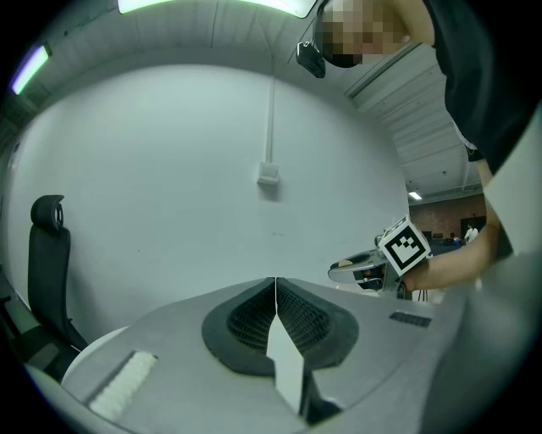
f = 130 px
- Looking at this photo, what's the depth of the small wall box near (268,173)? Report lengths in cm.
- The small wall box near (268,173) sits 53.3 centimetres from the camera.
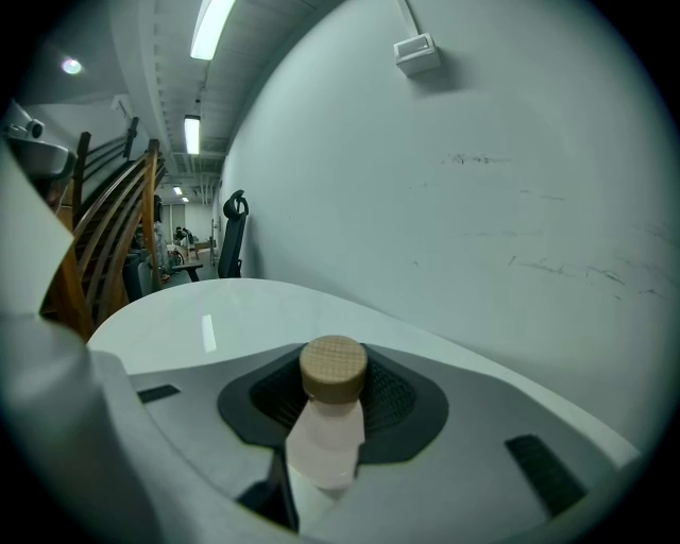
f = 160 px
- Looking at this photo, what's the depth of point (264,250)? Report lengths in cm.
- Point (264,250) sits 90.6 centimetres from the camera.
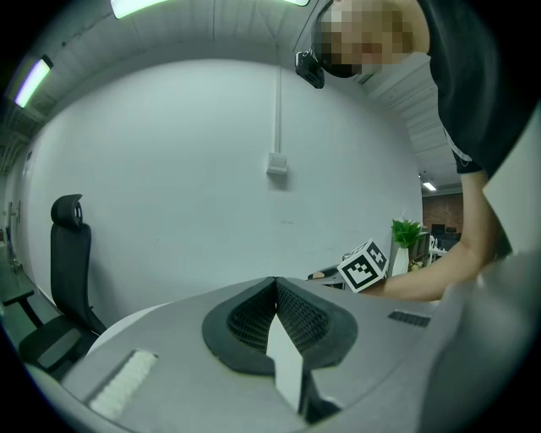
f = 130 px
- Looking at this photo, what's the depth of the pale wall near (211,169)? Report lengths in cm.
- The pale wall near (211,169) sits 51.5 centimetres from the camera.
